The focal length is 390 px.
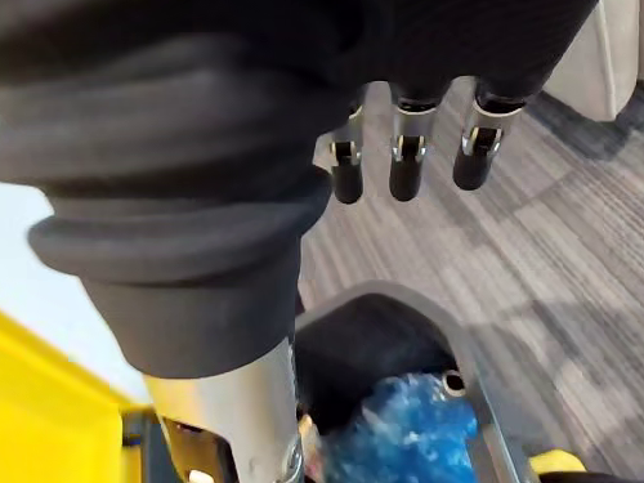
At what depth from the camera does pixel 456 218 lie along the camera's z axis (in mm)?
693

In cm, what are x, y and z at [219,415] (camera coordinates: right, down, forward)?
(-1.6, 2.7, 6.0)

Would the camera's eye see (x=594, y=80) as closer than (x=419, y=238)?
Yes

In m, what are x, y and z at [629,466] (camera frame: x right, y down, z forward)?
(0.360, 0.264, 0.413)

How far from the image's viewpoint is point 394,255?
741 millimetres

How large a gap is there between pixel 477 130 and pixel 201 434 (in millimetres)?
131

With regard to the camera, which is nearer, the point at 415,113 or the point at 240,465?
the point at 240,465

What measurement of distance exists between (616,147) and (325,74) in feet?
2.293

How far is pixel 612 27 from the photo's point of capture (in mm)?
320

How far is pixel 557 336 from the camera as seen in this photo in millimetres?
516

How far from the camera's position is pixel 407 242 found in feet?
2.406

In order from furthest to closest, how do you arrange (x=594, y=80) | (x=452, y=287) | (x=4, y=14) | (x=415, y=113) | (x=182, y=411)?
1. (x=452, y=287)
2. (x=594, y=80)
3. (x=415, y=113)
4. (x=182, y=411)
5. (x=4, y=14)

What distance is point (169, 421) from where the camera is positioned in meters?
0.063

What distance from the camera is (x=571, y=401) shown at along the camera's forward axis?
47.3 cm

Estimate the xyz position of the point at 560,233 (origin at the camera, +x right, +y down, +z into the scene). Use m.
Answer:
(0.363, -0.012, 0.572)

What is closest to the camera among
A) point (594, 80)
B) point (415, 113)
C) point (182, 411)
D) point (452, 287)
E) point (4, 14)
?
point (4, 14)

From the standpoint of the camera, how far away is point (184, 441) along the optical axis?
0.209 ft

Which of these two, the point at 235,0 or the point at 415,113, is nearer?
the point at 235,0

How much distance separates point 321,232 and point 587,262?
517 millimetres

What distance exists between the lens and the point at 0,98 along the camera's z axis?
4.6 centimetres

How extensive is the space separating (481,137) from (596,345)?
487mm

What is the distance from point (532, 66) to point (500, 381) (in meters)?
0.566
